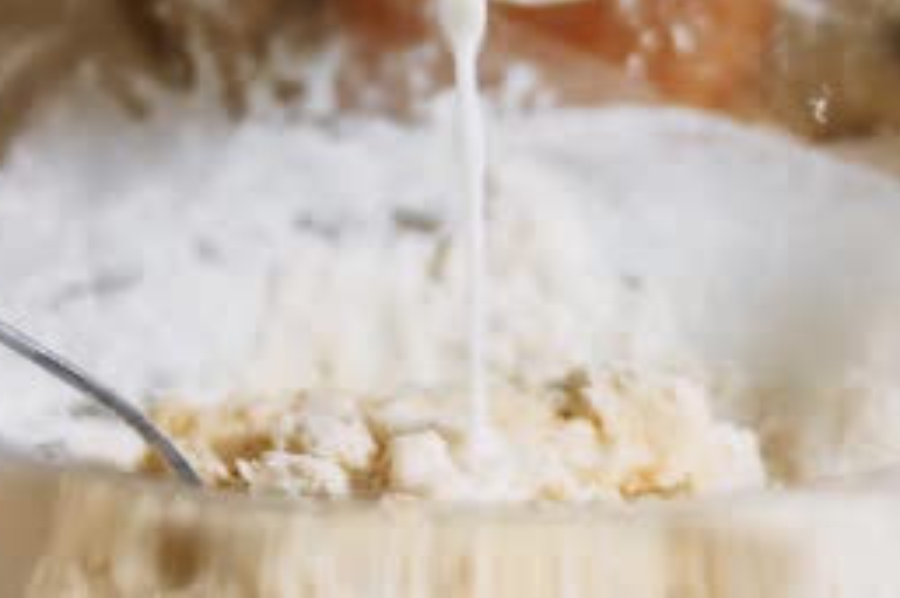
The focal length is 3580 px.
> If you measured straight from the spot at pixel column 586, row 29 to the clump of wet dough seen at column 446, row 463 with a ruler, what would you get? (Unit: mm) Reply in plain English.
Straight-line distance, the spot at pixel column 586, row 29 to the clump of wet dough seen at column 446, row 463: 125 millimetres.
> Which lies at the greater depth: the spot at pixel column 176, row 1 or the clump of wet dough? Use a full sentence.
When the spot at pixel column 176, row 1 and the clump of wet dough are compared by camera distance, the farther is the spot at pixel column 176, row 1.
> The spot at pixel column 576, row 40 is how far from the camera? (Unit: mm) Use a full sentence.
Seen from the camera, the spot at pixel column 576, row 40 lies at a depth of 607 millimetres.
